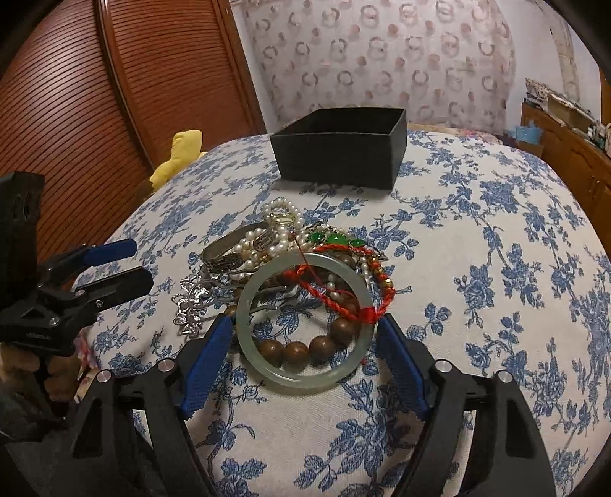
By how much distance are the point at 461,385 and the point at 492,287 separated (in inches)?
3.84

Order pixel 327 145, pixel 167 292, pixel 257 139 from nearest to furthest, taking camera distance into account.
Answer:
pixel 167 292 → pixel 327 145 → pixel 257 139

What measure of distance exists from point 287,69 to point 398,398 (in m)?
2.386

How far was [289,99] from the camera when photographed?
6.199 feet

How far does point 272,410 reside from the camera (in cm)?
10.2

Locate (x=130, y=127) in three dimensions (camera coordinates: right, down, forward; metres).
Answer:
(-0.663, -0.499, 0.610)

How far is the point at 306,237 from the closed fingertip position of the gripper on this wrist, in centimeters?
7.2

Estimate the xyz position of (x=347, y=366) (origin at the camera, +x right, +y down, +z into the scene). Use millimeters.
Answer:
(22, 54, 108)

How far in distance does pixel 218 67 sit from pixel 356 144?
48.79 inches

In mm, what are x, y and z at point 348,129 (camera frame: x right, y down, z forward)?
(62, -182, 294)

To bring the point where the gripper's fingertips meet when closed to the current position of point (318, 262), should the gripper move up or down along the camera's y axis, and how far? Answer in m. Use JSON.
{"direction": "up", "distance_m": 0.034}

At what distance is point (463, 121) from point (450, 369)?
87.66 inches

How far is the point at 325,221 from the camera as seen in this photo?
7.76 inches

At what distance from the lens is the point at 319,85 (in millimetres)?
1698

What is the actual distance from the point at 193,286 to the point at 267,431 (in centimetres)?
12.7

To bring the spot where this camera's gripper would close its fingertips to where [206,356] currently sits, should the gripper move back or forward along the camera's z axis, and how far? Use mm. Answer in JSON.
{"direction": "back", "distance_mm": 50}

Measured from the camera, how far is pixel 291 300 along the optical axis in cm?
14.9

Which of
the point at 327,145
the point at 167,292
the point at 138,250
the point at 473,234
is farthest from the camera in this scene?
the point at 138,250

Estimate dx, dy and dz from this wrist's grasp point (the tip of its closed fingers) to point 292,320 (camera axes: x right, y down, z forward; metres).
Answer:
(-0.008, 0.001, 0.009)

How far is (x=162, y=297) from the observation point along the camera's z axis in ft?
0.574

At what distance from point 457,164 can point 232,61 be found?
1.347 metres

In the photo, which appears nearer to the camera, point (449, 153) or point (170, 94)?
point (449, 153)

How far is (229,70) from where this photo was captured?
94.6 centimetres

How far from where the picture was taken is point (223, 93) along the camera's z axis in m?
0.968

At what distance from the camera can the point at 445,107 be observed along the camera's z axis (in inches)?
55.37

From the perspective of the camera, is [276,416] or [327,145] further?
[327,145]
